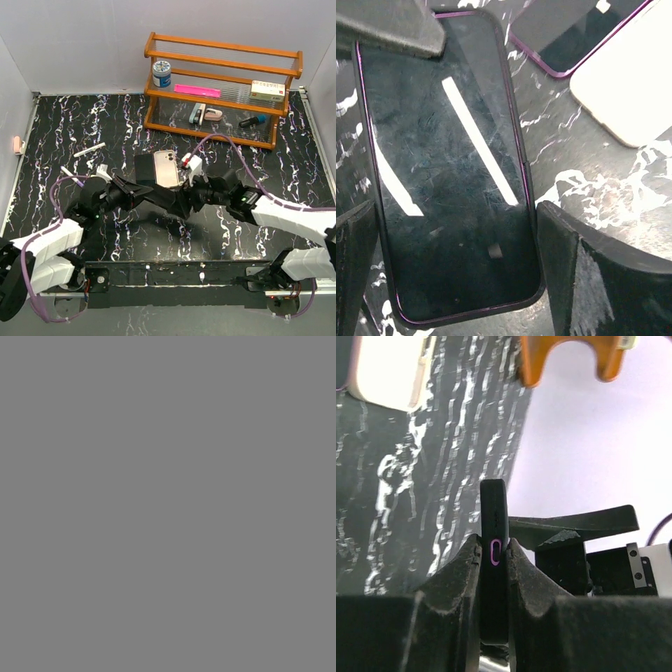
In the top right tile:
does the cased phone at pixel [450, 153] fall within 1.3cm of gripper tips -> Nope.
